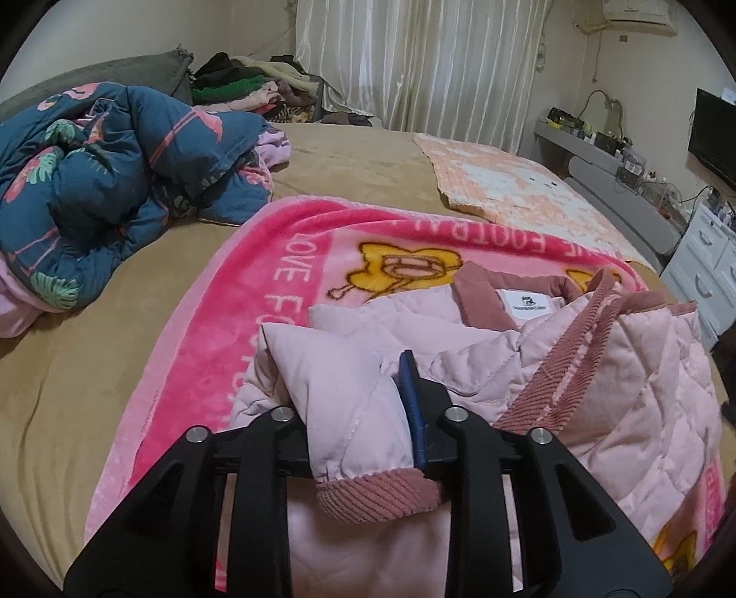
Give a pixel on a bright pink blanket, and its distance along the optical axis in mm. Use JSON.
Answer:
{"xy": [275, 294], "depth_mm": 357}

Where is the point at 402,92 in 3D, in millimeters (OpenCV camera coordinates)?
(292, -1648, 1895)

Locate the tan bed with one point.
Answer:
(69,376)

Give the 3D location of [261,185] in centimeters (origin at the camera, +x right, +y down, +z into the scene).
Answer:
(-23.2, -23.9, 56.5)

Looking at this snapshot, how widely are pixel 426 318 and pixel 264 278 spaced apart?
23.5 centimetres

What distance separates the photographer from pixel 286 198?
55.9cm

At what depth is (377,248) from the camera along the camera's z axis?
44.1 centimetres

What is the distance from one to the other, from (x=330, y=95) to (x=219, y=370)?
243.1 cm

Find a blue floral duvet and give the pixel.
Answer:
[106,183]

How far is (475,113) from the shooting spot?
2.04 metres

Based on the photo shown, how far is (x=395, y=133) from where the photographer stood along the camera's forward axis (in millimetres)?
1228

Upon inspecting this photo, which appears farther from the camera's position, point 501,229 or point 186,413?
point 501,229

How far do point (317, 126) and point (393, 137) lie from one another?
1.305 feet

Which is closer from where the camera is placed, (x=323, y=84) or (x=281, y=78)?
(x=281, y=78)

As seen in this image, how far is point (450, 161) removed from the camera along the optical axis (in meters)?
0.93

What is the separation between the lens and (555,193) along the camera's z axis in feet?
2.87

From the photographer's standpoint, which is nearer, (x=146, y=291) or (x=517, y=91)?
(x=146, y=291)

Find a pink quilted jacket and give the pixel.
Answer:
(612, 368)

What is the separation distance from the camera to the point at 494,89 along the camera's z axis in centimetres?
183.2

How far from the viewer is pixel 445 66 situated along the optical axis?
5.694ft

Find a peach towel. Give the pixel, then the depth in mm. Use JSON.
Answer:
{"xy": [511, 188], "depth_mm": 796}

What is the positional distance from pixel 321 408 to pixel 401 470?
0.098 feet
